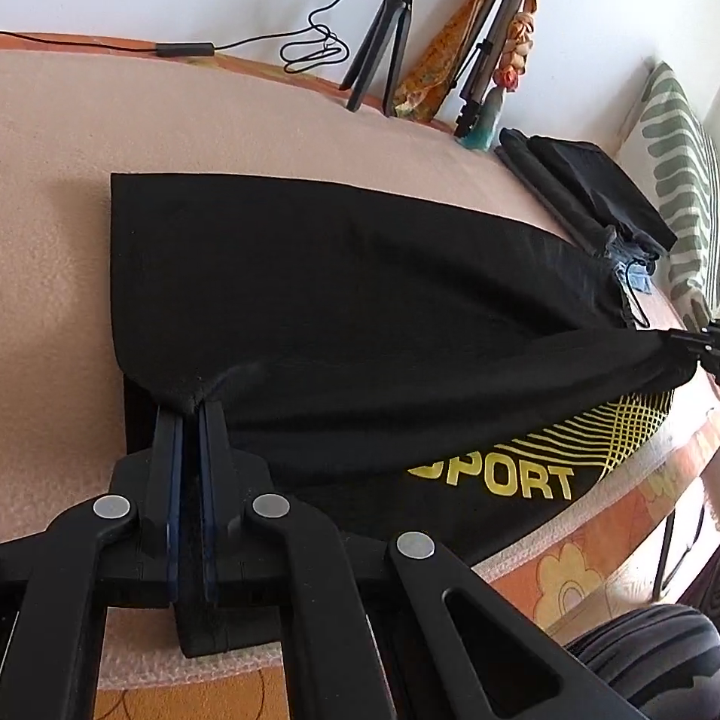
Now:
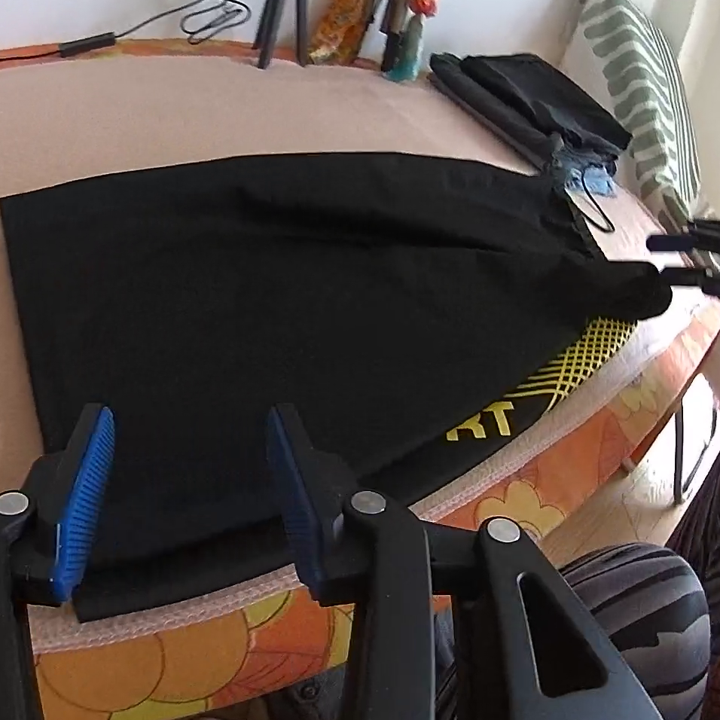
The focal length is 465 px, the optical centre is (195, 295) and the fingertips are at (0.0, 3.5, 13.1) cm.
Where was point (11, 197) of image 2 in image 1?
[123, 175]
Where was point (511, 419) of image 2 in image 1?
[572, 485]
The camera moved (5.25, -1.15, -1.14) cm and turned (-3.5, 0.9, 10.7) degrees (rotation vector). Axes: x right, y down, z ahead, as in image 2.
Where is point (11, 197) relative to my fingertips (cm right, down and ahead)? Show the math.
Same point in image 1: (123, 175)
Lens distortion: too large to triangulate
Depth by eye ≈ 26.7 cm
Right of the camera ≈ -11.4 cm
Down from the camera ≈ -6.1 cm
From the fingertips = (right, down, depth) - fingertips = (-11.4, -6.1, 26.7) - (0.0, 3.5, 13.1) = (-11.4, -9.6, 13.6) cm
Between the fingers? no
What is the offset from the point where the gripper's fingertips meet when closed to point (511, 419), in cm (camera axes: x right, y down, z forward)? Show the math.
Same point in image 1: (572, 485)
Lens distortion: too large to triangulate
Depth by eye ≈ 19.5 cm
Right of the camera ≈ 16.4 cm
Down from the camera ≈ 6.5 cm
From the fingertips = (right, down, depth) - fingertips = (16.4, 6.5, 19.5) - (0.0, 3.5, 13.1) = (16.4, 3.0, 6.4) cm
Between the fingers? no
